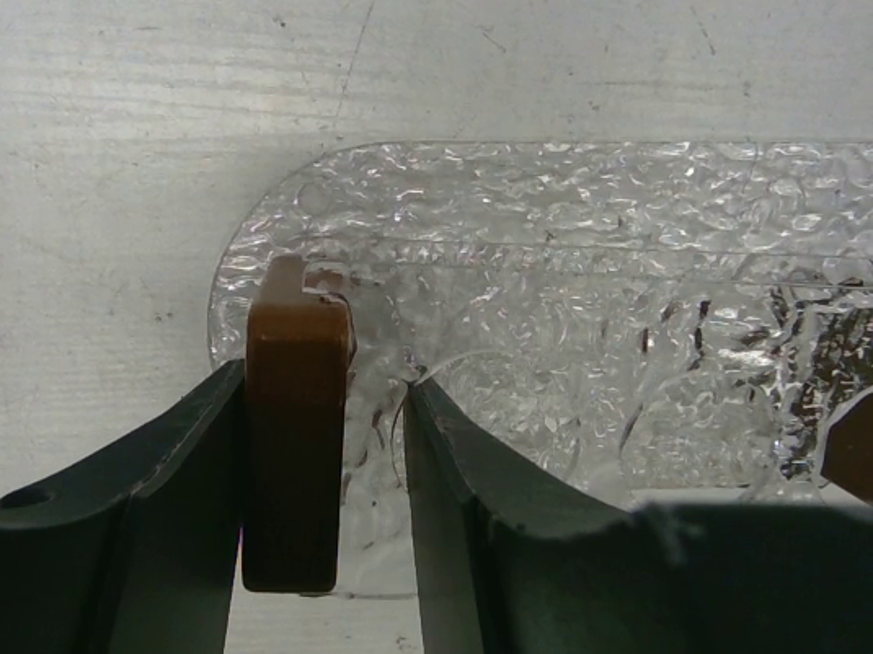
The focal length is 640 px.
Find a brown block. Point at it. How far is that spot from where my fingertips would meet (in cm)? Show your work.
Where the fingertips would meet: at (327, 379), depth ~ 14.9 cm
Brown block: at (299, 447), depth ~ 11.7 cm
Forward = object depth - fingertip depth = 11.7 - 14.9 = -3.2 cm
Right of the fingertips ~ -0.4 cm
Down from the fingertips ~ 0.9 cm
Straight-line distance = sqrt(forward**2 + right**2 + down**2) = sqrt((-3.2)**2 + (-0.4)**2 + 0.9**2) = 3.3 cm
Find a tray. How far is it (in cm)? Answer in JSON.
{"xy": [565, 234], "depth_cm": 20.3}
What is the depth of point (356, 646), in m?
0.23
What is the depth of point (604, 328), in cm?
21.1
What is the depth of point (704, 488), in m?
0.22
